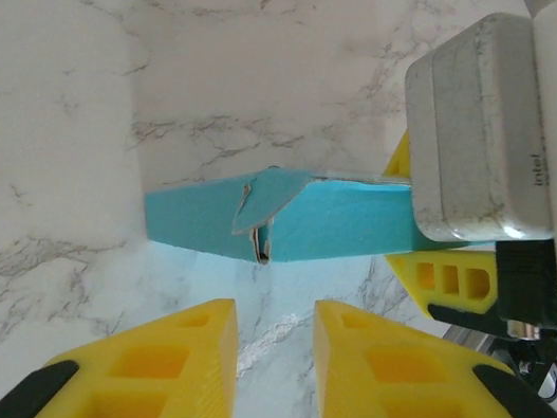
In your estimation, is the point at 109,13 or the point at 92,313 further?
the point at 109,13

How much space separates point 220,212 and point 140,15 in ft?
0.550

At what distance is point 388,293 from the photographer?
0.332m

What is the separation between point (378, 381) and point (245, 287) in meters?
0.209

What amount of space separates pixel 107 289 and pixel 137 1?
176 mm

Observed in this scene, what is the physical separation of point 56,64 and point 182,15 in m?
0.089

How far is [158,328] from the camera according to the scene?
3.04 inches

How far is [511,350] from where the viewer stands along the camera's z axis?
39.8cm

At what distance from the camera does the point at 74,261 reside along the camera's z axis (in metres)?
0.215

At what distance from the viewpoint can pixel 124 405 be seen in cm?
6.0

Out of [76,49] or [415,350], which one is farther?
[76,49]

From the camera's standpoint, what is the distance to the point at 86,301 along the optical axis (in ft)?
0.709

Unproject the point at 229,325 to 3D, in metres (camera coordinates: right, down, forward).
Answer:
(-0.011, 0.025, 0.092)

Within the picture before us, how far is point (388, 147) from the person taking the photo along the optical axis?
356 mm

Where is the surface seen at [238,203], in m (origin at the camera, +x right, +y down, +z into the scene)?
(-0.014, -0.002, 0.147)

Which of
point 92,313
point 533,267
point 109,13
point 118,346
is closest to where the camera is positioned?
point 118,346

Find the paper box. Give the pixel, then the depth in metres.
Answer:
[201, 224], 0.172 metres

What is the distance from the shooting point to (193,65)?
0.267m
